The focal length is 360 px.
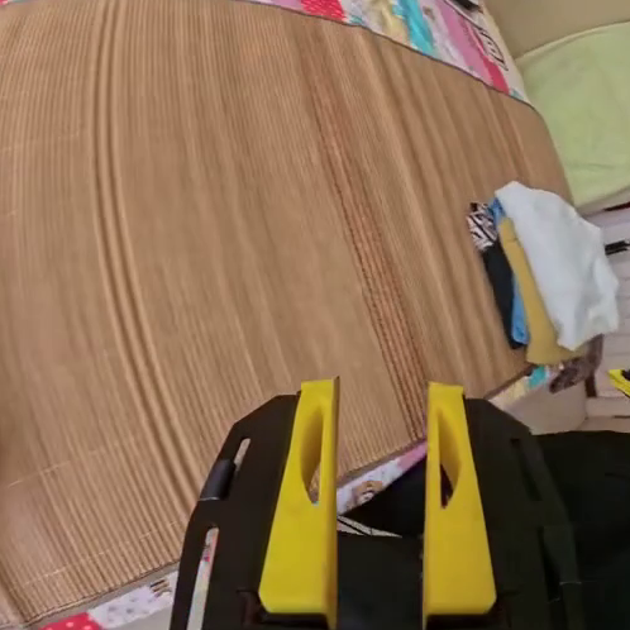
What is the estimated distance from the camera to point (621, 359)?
1753mm

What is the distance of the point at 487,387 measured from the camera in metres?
0.674

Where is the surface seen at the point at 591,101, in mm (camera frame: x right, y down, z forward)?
(1365, -1257, 1375)

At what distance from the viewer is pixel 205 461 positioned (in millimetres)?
414

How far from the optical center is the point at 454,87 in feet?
2.751

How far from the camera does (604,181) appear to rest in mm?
1448

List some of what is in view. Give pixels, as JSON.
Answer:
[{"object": "mat", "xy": [154, 252]}]

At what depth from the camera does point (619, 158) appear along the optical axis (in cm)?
135.6

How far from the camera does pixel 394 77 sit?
72.5 cm

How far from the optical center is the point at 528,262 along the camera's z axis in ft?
2.388

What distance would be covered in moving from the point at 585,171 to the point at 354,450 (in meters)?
1.979

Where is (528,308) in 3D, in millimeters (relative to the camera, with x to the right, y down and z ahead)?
(476, -33, 713)
